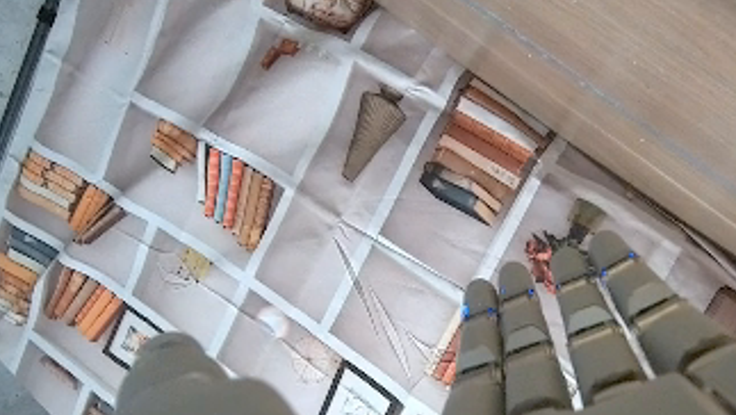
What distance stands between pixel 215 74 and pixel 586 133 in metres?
0.596

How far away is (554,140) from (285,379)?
1.640 ft

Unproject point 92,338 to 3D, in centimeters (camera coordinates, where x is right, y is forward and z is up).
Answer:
(-46.0, 95.8, -21.5)

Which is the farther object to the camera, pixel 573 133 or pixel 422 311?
pixel 422 311

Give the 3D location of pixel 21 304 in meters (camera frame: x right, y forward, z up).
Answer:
(-0.612, 1.047, -0.173)

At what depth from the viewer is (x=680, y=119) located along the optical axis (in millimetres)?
318

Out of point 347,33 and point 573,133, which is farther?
point 347,33

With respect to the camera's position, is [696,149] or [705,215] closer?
[696,149]

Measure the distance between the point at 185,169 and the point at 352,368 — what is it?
0.394 meters

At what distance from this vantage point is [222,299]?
838 mm

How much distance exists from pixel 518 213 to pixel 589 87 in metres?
0.251

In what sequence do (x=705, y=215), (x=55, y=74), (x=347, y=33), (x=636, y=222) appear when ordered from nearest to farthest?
1. (x=705, y=215)
2. (x=636, y=222)
3. (x=347, y=33)
4. (x=55, y=74)

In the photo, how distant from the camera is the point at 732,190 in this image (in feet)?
1.154

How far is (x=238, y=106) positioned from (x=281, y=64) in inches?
3.53

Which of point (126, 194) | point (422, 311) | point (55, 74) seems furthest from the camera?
point (55, 74)

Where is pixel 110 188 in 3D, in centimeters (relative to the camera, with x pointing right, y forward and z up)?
(-41.9, 97.0, 1.9)

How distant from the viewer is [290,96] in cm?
81.0

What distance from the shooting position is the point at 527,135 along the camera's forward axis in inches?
25.54

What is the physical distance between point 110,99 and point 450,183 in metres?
0.625

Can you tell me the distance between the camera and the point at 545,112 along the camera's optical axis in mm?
582

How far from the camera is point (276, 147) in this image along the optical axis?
32.36 inches

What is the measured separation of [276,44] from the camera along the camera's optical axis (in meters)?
0.837

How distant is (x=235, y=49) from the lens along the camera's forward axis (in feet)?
2.872
